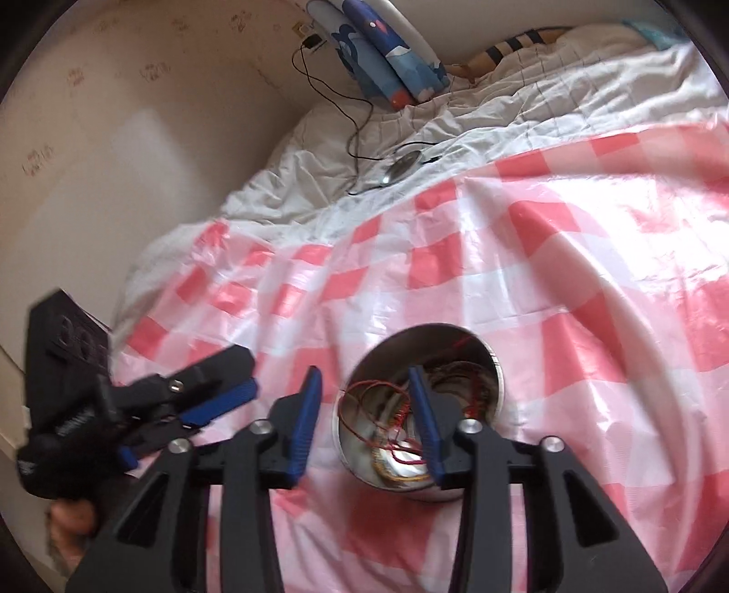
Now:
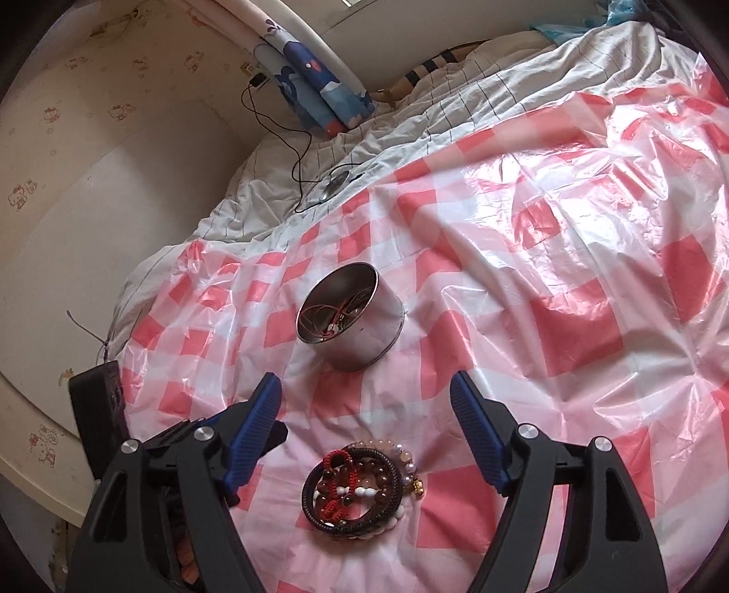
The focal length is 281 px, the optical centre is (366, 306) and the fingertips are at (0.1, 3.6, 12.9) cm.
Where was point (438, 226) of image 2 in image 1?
[593, 281]
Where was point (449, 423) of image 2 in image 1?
out of view
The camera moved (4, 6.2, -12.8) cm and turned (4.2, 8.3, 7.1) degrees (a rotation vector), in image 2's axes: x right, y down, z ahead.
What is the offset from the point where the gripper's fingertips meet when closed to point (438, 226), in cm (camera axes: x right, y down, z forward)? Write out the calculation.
Match in image 1: (593, 281)
Lens distortion: too large to triangulate
Depth ≈ 27.3 cm
Right of the camera ≈ 7.4 cm
Down from the camera ≈ -8.2 cm
Offset = (right, down, depth) − fingertips = (7.4, -8.2, 27.3) − (0.1, 3.6, 12.9) = (7.3, -11.8, 14.4) cm
Between the fingers? no
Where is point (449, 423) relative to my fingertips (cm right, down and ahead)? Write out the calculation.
Match in image 1: out of view, so can't triangulate
Depth ≈ 16.0 cm
Right of the camera ≈ 5.2 cm
Down from the camera ≈ 7.3 cm
Offset = (right, down, depth) − fingertips = (5.2, 7.3, 16.0) − (0.1, 3.6, 12.9) = (5.1, 3.7, 3.1) cm
Between the fingers? no
